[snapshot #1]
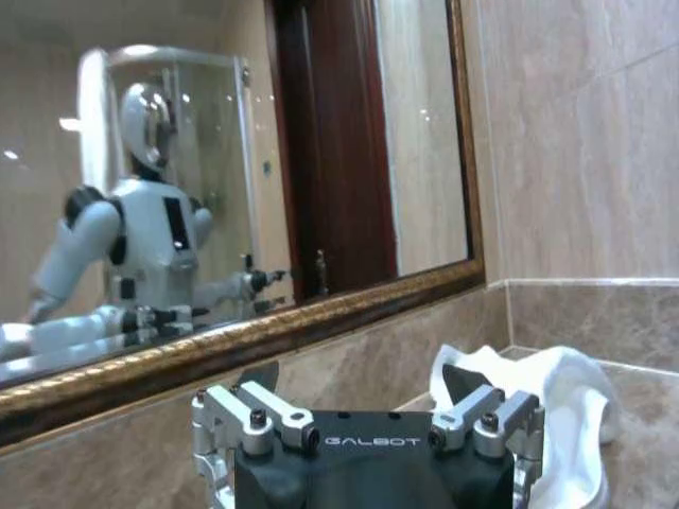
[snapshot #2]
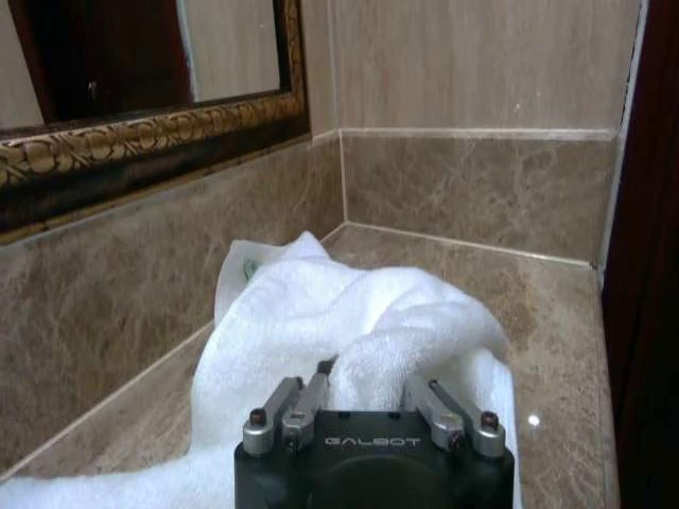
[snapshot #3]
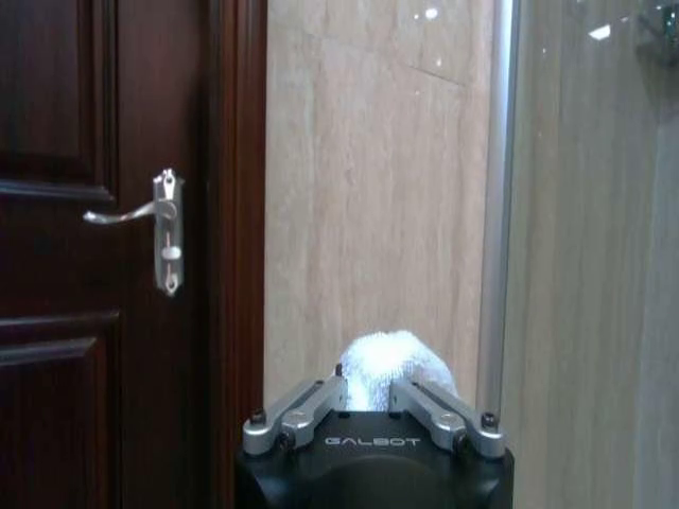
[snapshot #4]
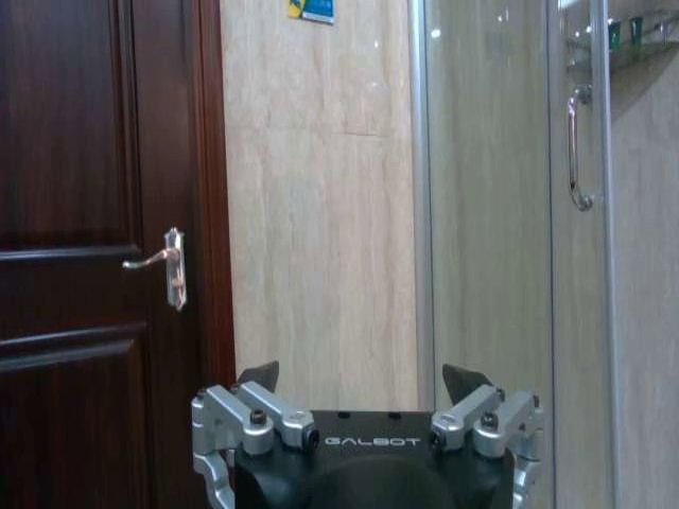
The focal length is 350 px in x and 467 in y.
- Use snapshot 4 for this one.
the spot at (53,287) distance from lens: 75.7cm
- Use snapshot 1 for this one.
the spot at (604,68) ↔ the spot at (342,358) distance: 62.8cm
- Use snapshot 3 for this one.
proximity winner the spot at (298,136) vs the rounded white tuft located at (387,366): the rounded white tuft located at (387,366)
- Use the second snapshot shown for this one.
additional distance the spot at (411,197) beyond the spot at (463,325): 32.4cm
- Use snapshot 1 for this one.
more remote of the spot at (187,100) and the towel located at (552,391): the spot at (187,100)
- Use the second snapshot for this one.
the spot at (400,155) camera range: 51.9cm
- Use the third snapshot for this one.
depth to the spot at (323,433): 12.9cm
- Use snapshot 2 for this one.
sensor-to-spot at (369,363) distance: 16.7cm
